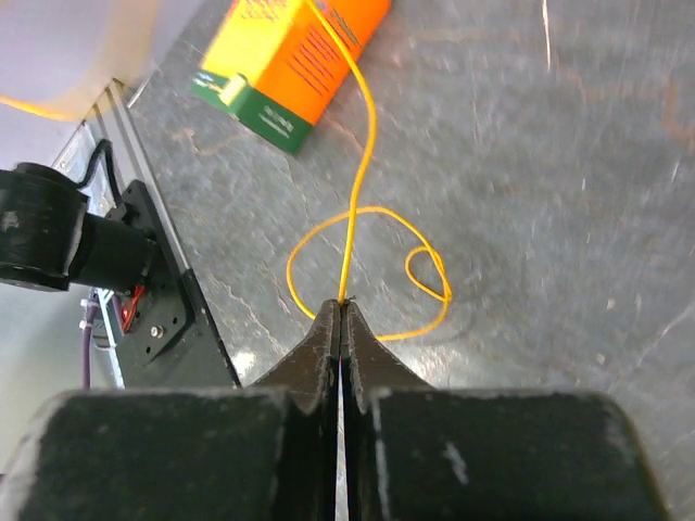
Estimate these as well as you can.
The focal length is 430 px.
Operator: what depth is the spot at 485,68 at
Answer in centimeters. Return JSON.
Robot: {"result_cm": 26.4}
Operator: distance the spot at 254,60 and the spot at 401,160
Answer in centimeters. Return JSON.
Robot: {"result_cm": 12.1}
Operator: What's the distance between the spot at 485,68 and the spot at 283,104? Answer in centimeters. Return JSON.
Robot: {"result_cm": 13.8}
